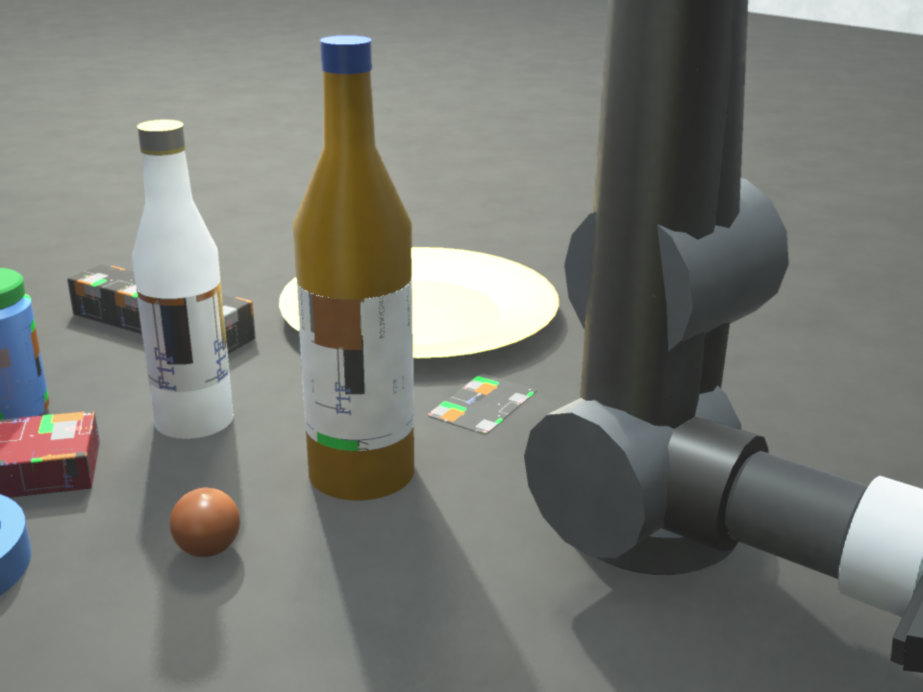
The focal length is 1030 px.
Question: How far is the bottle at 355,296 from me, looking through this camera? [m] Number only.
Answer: 0.643

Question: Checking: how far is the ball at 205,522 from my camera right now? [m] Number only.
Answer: 0.627

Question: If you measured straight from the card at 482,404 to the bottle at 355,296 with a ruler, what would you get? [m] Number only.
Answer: 0.221

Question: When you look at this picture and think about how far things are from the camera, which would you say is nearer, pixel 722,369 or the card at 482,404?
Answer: pixel 722,369

